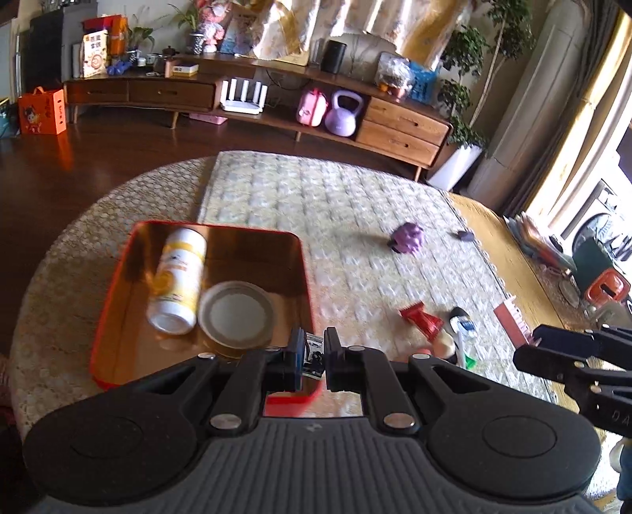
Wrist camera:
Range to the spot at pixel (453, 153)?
159.0 cm
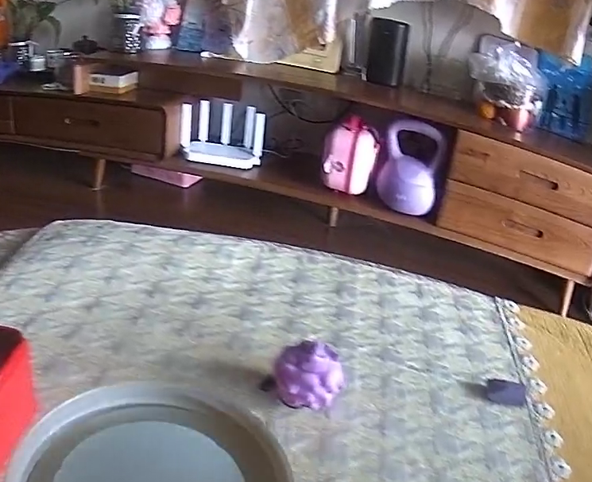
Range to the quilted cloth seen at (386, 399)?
46.2 cm
